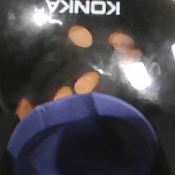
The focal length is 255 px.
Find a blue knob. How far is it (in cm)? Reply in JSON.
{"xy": [83, 152], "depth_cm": 9.5}
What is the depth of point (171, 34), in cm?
18.3
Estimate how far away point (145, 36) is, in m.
0.208
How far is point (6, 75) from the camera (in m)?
0.229
